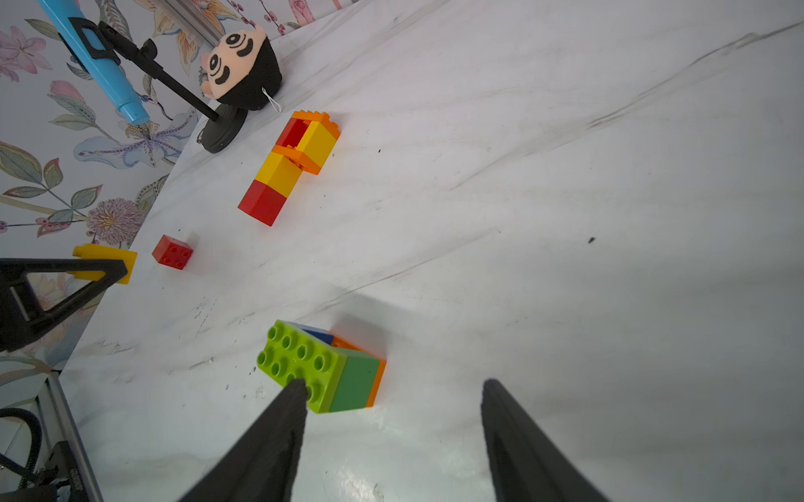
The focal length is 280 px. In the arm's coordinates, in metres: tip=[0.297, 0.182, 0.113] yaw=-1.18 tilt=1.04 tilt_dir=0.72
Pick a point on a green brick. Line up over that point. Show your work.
Green brick: pixel (297, 356)
Where the gripper would land: (473, 401)
Gap right in the picture: about -0.089 m
Gap up in the picture: about 0.023 m
Picture right, in the arm's axes = (cos(yaw), sin(yaw)) = (cos(-1.18), sin(-1.18)) = (0.381, -0.925)
Picture up, in the arm's axes = (-sin(yaw), cos(yaw)) = (0.925, 0.381)
Move = gap right * picture right + gap up * picture up = -0.089 * (0.381, -0.925) + 0.023 * (0.925, 0.381) = (-0.013, 0.091) m
New position = tip + move = (0.297, 0.182) + (-0.013, 0.091) = (0.284, 0.273) m
Distance to move = sqrt((-0.013)^2 + 0.091^2) = 0.092 m
Lined up before moving (within 0.02 m)? 0.092 >= 0.02, so no
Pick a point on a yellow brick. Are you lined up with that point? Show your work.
Yellow brick: pixel (280, 173)
Where the gripper would land: (473, 401)
Gap right in the picture: about -0.194 m
Gap up in the picture: about 0.223 m
Picture right, in the arm's axes = (cos(yaw), sin(yaw)) = (cos(-1.18), sin(-1.18)) = (0.381, -0.925)
Picture up, in the arm's axes = (-sin(yaw), cos(yaw)) = (0.925, 0.381)
Move = gap right * picture right + gap up * picture up = -0.194 * (0.381, -0.925) + 0.223 * (0.925, 0.381) = (0.132, 0.264) m
New position = tip + move = (0.297, 0.182) + (0.132, 0.264) = (0.429, 0.446) m
Distance to move = sqrt(0.132^2 + 0.264^2) = 0.295 m
Lined up (within 0.02 m)? 0.295 >= 0.02, so no
